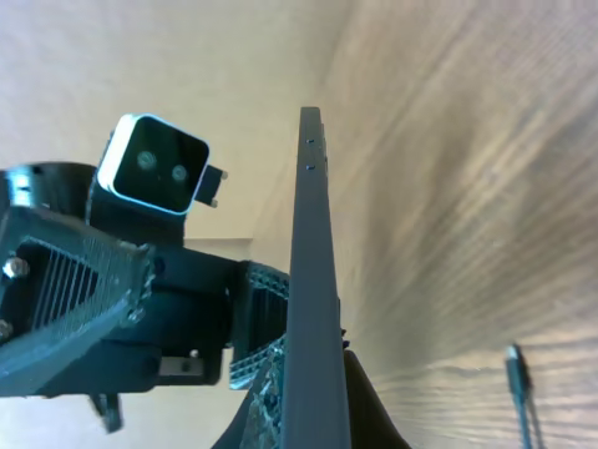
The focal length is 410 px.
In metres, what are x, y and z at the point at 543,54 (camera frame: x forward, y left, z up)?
(0.217, -0.138, 0.096)

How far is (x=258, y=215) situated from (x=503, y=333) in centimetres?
67.5

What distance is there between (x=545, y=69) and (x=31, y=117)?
602mm

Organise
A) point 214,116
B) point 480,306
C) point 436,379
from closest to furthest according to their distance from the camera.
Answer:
point 480,306
point 436,379
point 214,116

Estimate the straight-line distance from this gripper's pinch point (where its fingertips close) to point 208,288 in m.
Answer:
0.130

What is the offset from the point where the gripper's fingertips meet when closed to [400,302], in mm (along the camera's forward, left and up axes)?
(268, -87, -36)

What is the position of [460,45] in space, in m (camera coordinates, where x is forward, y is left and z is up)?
(0.282, -0.116, 0.129)

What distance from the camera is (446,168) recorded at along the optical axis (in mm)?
300

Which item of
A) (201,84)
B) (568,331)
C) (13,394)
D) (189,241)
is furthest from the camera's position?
(189,241)

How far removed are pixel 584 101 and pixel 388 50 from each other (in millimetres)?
216

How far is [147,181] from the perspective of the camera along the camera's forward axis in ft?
0.678

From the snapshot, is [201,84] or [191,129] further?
[191,129]

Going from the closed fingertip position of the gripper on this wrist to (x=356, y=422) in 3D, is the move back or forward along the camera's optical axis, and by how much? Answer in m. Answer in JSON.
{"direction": "back", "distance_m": 0.035}

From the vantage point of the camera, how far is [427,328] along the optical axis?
32.5 centimetres

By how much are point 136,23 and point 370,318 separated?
0.402 meters

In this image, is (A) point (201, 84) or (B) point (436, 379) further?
(A) point (201, 84)

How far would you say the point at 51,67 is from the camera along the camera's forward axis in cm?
48.8

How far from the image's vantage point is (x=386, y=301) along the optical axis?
387 millimetres

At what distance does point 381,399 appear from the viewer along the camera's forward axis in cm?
39.9

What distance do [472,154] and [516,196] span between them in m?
0.048

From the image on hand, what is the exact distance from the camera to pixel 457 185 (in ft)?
0.945

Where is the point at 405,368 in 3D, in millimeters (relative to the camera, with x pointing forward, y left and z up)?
(359, -96, -130)

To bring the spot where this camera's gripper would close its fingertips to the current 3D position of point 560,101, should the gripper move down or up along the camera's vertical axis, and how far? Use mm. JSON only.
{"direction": "up", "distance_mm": 101}

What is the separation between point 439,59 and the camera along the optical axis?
11.97 inches

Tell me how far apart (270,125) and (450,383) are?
1.461ft

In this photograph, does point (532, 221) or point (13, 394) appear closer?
point (13, 394)

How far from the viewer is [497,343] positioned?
0.255 meters
